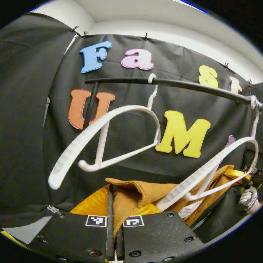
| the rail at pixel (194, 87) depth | 17.6 cm. |
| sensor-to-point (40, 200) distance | 59.3 cm. |
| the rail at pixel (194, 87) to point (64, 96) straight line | 74.3 cm. |
